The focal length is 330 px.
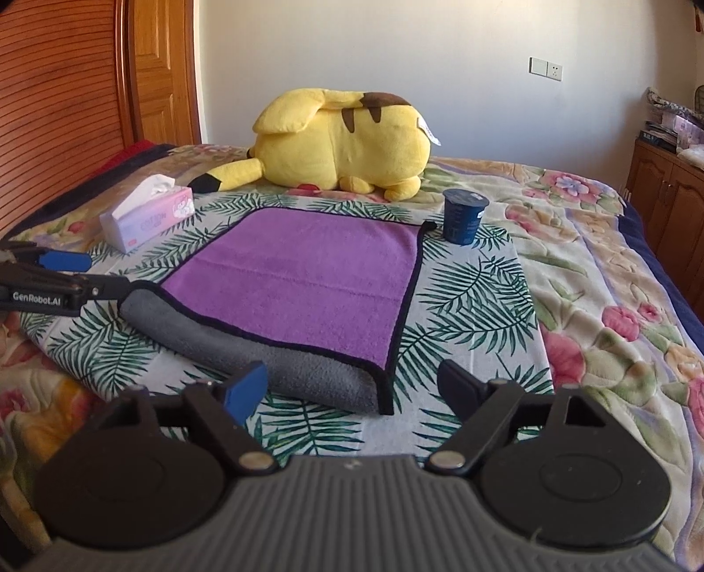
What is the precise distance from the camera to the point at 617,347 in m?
0.299

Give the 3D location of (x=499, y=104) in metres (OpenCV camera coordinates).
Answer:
(0.698, -0.884, 1.269)

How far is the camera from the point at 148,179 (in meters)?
0.429

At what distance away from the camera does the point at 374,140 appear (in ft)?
1.938

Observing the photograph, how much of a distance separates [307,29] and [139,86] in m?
0.906

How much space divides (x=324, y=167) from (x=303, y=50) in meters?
1.238

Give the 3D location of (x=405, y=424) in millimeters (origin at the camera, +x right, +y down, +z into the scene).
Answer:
(38, 100, 223)

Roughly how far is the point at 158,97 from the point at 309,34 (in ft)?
2.835

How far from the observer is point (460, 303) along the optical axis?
34.2 centimetres

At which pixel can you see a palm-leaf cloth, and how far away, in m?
(475, 304), 0.341 m

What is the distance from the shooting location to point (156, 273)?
36.4 centimetres

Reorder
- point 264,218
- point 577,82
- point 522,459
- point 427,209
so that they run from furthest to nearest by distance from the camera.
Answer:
point 577,82, point 427,209, point 264,218, point 522,459

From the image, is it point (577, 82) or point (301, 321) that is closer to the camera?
point (301, 321)

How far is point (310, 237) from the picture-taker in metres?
0.442

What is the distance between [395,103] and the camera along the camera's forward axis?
588 mm

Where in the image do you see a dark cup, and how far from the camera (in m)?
(464, 216), 0.421 m

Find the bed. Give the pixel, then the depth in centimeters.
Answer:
(616, 308), 36.2 centimeters

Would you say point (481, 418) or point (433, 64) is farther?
point (433, 64)

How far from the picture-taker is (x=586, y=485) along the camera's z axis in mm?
40

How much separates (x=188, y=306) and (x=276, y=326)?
10.6 centimetres
